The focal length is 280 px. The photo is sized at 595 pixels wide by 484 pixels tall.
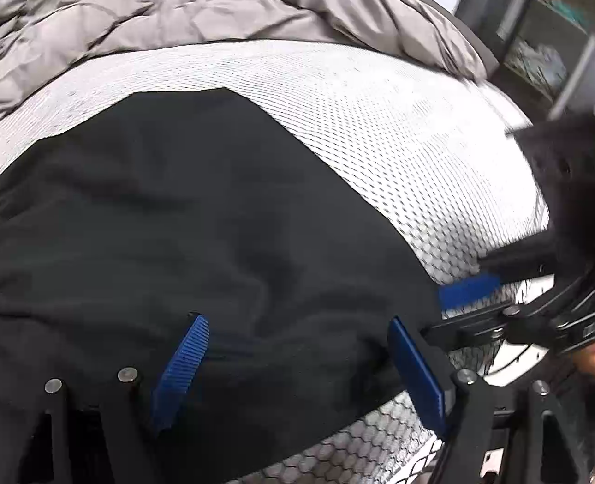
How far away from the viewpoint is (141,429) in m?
0.06

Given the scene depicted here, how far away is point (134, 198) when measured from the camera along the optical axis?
184 mm

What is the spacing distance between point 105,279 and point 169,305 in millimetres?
48

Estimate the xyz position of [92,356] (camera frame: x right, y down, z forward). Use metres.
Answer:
(-0.115, 0.064, 0.120)

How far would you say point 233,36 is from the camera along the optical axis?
0.46 meters

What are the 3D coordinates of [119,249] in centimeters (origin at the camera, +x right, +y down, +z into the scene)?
(-11.9, 0.5, 16.3)

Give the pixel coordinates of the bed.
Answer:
(397, 145)

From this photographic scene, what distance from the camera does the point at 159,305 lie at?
148mm

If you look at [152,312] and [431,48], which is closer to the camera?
[152,312]

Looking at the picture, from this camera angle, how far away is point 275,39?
0.52 m

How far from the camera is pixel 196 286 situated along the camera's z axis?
6.43 inches

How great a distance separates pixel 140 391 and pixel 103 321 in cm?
9.1

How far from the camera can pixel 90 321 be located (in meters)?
0.13

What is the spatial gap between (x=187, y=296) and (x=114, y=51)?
580mm

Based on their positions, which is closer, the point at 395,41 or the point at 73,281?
the point at 73,281

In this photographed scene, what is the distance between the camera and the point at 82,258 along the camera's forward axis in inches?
5.91

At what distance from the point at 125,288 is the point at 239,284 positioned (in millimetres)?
72

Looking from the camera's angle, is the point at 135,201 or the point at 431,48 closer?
the point at 135,201
